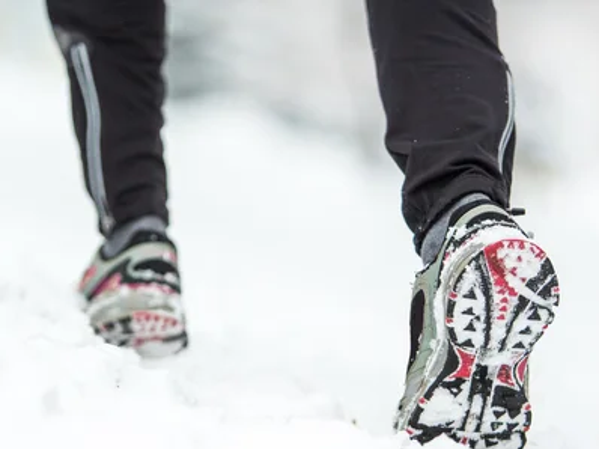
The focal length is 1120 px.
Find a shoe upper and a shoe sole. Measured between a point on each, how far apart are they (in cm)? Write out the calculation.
Shoe upper: at (134, 268), depth ≈ 115.2 cm
Shoe sole: at (489, 348), depth ≈ 87.2 cm
Difference in the image plane ≈ 29.5 cm
Depth difference = 115.2 − 87.2 = 28.0 cm
Distance = √(difference in the image plane² + depth difference²) = √(29.5² + 28.0²) = 40.7 cm
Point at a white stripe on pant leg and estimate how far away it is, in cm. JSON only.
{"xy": [92, 131], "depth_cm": 120.7}
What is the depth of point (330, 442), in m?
0.825
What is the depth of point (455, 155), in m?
0.906
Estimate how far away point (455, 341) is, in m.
0.872
